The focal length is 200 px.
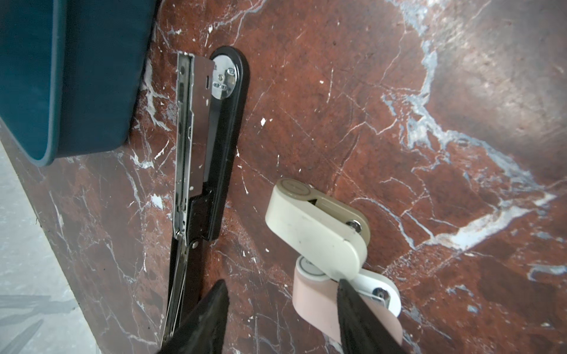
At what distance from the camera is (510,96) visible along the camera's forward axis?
92 mm

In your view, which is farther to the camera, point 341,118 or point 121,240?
point 121,240

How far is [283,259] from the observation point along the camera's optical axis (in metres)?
0.162

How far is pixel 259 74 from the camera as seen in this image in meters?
0.145

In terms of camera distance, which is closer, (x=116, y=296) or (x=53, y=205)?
(x=116, y=296)

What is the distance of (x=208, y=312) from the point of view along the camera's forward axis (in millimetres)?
71

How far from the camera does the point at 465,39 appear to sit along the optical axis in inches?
3.75

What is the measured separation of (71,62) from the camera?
0.467ft

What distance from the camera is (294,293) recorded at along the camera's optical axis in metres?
0.130

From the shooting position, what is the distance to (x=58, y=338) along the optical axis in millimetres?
375

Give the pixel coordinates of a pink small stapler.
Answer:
(316, 303)

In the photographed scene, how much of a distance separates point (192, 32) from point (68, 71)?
9.2cm

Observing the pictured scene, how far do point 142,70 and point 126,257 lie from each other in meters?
0.232

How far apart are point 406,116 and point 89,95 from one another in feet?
0.775

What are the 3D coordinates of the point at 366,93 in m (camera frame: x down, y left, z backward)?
(-0.045, -0.049, -0.117)

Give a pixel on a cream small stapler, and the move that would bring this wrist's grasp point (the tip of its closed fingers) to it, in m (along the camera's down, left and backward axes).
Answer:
(313,226), offset (-0.026, -0.017, -0.010)

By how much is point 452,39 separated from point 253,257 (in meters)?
0.186

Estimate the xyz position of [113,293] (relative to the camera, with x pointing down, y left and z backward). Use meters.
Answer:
(0.172, 0.264, -0.311)

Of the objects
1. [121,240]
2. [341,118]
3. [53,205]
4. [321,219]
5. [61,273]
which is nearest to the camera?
[321,219]
